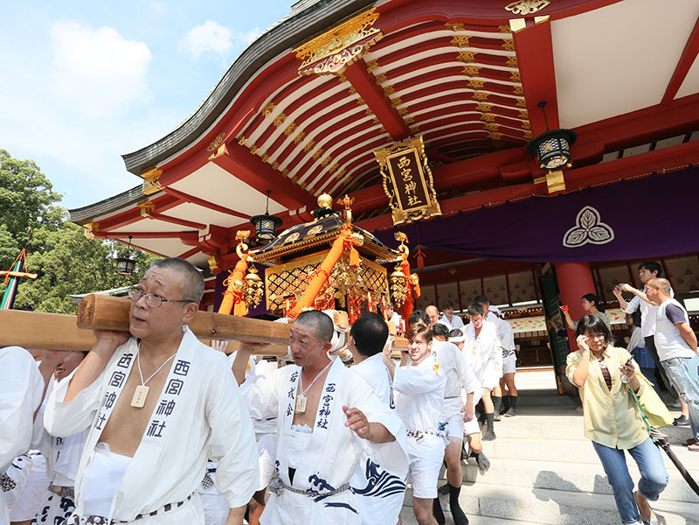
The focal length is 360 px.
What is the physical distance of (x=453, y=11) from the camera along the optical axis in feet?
13.6

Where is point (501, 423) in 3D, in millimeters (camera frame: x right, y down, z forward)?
(2034, 2163, 4840)

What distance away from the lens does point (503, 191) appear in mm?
6293

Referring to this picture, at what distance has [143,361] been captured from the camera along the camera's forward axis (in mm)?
1423

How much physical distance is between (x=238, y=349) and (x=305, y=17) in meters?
4.56

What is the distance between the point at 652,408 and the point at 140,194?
8548 mm

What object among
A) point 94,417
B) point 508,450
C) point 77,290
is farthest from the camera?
point 77,290

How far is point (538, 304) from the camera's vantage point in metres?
8.69

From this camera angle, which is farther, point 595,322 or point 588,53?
point 588,53

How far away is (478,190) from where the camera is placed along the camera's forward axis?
7.48 metres

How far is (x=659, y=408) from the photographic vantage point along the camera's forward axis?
2654 mm

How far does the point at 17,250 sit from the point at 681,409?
2185 centimetres

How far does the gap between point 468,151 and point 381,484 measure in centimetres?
673

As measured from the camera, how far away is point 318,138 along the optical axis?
6.75 m

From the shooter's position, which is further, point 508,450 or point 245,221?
point 245,221

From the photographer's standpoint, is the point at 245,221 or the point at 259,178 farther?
the point at 245,221

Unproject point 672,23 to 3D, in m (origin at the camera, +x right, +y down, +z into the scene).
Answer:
(3.75, -2.77, 4.19)

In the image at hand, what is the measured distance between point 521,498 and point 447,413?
0.89 m

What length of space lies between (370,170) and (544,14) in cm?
450

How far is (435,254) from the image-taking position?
30.0ft

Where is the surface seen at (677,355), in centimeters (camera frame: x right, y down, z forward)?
(333, 95, 366)

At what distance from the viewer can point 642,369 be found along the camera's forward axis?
15.7 ft

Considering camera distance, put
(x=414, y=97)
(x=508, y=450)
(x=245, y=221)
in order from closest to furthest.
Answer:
(x=508, y=450) < (x=414, y=97) < (x=245, y=221)
